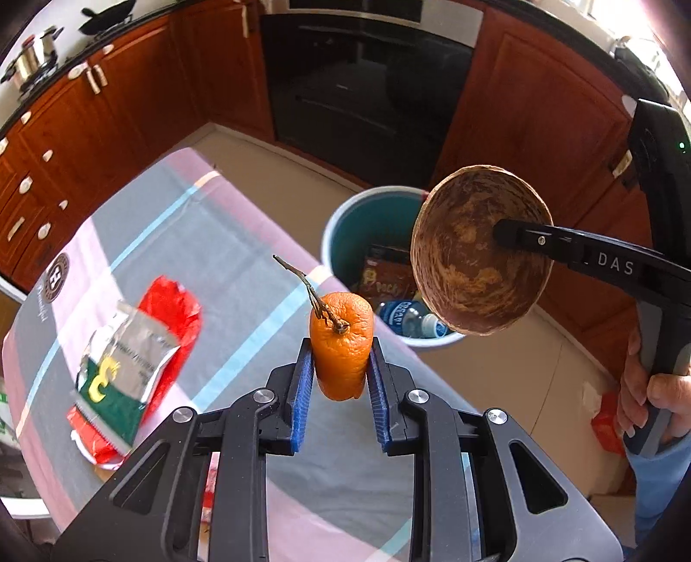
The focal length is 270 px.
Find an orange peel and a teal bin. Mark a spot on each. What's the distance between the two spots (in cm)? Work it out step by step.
Orange peel: pixel (341, 346), depth ≈ 10.3 cm
Teal bin: pixel (346, 234), depth ≈ 37.4 cm
Offset in the image plane ≈ 9.4 cm
Depth offset = 37.4 - 10.3 = 27.1 cm
Total distance = √(offset in the image plane² + depth offset²) = √(9.4² + 27.1²) = 28.7 cm
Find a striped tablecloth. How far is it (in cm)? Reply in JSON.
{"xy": [207, 234], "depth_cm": 26.4}
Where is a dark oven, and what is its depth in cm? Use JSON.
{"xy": [367, 87], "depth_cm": 51.5}
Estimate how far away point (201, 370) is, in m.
0.202
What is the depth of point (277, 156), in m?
1.022
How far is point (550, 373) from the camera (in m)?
0.649
